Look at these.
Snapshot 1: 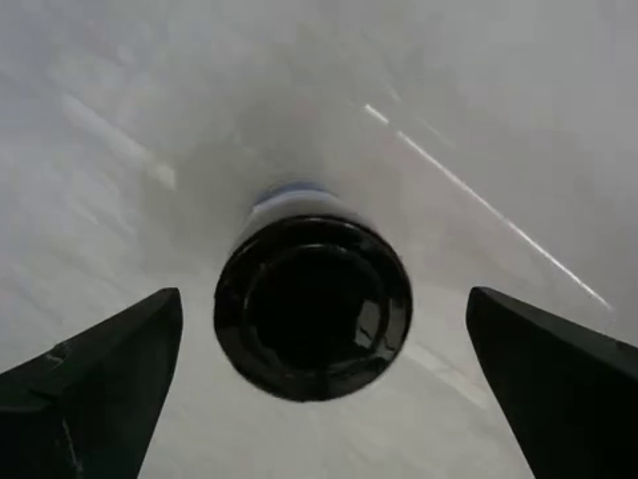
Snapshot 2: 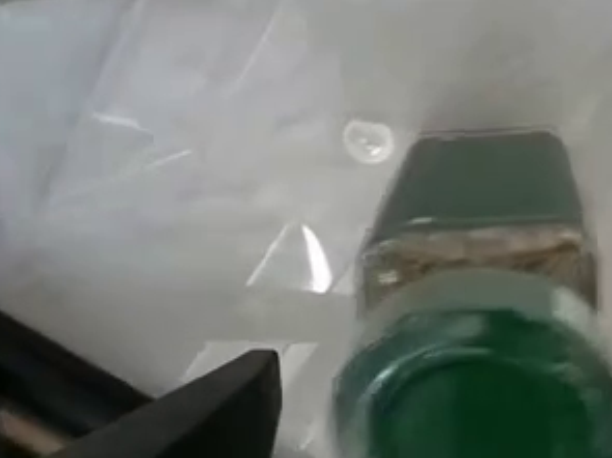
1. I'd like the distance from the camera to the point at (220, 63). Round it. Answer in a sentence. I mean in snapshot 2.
The image puts the point at (220, 63) at a depth of 20 cm.
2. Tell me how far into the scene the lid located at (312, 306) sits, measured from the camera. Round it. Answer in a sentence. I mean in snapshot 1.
The camera is separated from the lid located at (312, 306) by 9 cm.
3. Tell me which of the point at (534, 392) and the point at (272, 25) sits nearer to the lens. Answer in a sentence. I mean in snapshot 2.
Of the point at (534, 392) and the point at (272, 25), the shallower in depth is the point at (534, 392).
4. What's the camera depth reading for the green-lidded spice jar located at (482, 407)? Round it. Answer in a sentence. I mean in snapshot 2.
In camera coordinates, the green-lidded spice jar located at (482, 407) has a depth of 9 cm.
